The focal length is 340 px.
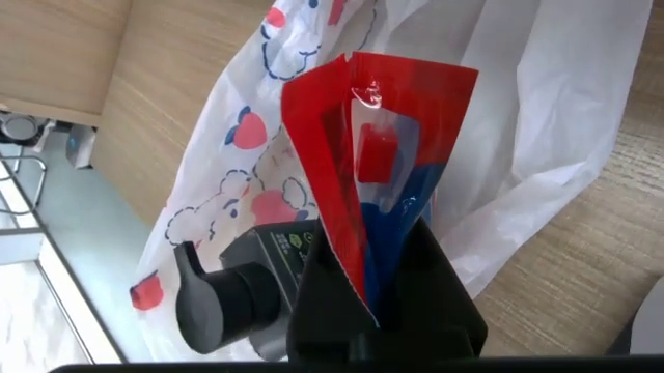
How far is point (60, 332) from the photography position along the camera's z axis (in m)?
2.051

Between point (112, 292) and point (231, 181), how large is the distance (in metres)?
2.027

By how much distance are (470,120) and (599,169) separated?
7.3cm

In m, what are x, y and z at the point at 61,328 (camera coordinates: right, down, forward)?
(-1.662, 0.903, 2.050)

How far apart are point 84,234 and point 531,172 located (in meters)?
2.475

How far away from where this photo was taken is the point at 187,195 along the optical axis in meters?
0.227

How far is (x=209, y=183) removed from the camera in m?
0.233

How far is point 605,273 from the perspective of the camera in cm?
16.9

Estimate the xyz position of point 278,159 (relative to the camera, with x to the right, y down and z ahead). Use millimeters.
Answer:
(-42, -19, 268)

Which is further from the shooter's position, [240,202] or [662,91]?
[240,202]

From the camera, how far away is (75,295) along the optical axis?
2030mm

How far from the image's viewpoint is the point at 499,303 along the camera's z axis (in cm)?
19.4

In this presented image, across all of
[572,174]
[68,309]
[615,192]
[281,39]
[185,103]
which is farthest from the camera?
[68,309]

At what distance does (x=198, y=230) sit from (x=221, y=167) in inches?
1.93

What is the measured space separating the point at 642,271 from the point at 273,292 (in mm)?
177

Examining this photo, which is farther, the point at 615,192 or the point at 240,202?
the point at 240,202

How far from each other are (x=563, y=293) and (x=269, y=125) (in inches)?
8.05

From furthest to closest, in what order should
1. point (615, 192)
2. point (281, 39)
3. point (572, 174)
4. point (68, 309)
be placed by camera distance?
point (68, 309)
point (281, 39)
point (615, 192)
point (572, 174)

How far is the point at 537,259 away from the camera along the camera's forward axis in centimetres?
18.5

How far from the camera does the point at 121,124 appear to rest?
16.79 inches

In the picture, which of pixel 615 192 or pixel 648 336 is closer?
pixel 648 336

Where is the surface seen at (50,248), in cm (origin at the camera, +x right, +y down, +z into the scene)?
(-191.1, 44.5, 226.4)

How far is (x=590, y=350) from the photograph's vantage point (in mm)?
171
